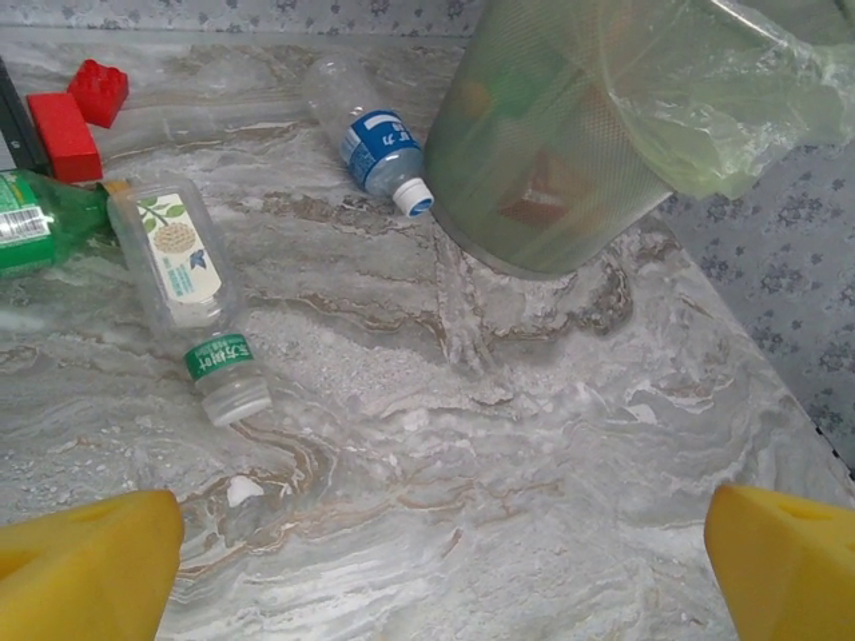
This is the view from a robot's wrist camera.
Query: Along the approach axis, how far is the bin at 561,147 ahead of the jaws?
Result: About 32.8 centimetres, forward only.
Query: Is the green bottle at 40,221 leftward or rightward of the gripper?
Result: That's left.
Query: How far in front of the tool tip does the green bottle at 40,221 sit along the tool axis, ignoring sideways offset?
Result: 23.7 centimetres along the approach axis.
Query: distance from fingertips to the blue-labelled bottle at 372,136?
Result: About 40.9 centimetres.
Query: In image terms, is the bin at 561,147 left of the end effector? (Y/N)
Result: N
